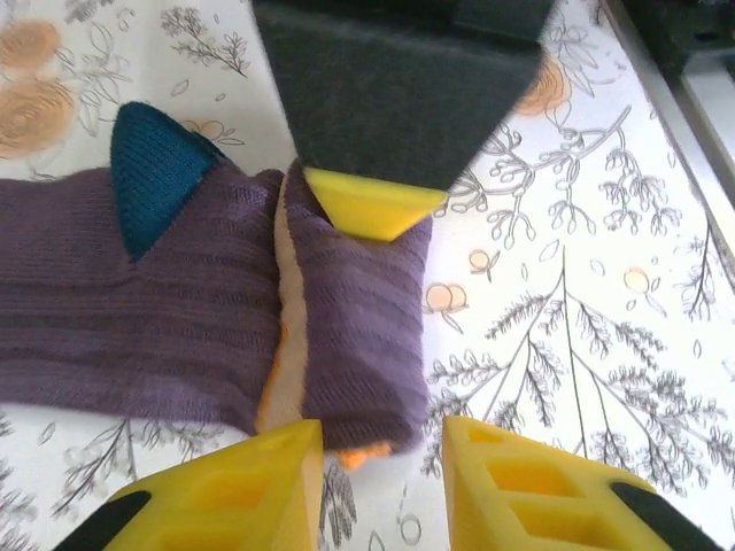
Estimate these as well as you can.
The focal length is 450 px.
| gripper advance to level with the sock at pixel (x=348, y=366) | 14 mm |
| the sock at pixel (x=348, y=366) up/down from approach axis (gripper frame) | up: 8 mm |
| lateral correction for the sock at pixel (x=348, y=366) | left: 7 mm |
